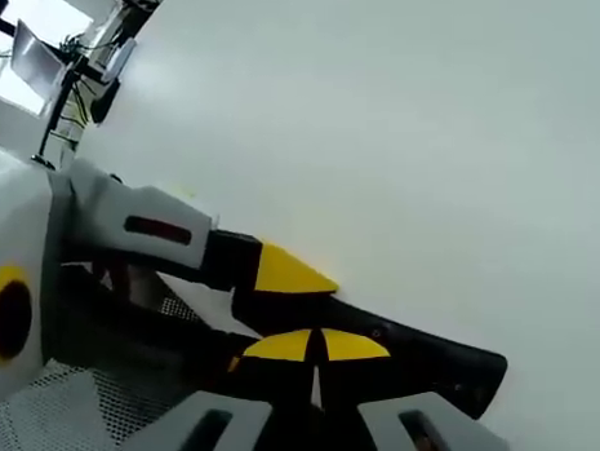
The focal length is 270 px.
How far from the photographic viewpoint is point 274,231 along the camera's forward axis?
171 mm

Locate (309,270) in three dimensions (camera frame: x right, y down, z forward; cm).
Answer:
(0.4, 2.0, 12.2)

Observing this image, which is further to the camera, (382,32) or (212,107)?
(212,107)

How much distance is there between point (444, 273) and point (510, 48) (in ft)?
0.512

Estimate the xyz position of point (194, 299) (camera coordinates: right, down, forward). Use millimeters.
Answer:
(-81, 57, 193)

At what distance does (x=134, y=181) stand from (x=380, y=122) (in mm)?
276

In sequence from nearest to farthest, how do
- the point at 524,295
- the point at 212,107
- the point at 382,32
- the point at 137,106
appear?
the point at 524,295
the point at 382,32
the point at 212,107
the point at 137,106

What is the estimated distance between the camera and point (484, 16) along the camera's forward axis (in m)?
0.120

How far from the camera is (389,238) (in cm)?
13.8

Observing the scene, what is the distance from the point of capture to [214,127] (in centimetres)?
21.9

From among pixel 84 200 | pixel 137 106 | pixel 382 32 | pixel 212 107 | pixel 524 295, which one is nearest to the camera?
pixel 84 200

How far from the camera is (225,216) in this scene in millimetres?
193

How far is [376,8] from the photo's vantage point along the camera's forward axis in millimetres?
163

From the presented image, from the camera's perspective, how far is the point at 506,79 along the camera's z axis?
113 millimetres

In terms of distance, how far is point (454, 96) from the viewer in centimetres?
12.9

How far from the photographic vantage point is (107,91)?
15.90 inches

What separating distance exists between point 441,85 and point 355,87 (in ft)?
0.188

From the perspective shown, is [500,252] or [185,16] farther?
[185,16]

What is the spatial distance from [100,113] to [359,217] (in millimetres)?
561

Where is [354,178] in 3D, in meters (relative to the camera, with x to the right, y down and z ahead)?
(0.031, -0.026, 0.152)

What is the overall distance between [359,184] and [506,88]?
0.370 feet

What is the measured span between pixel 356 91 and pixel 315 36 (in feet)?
0.251
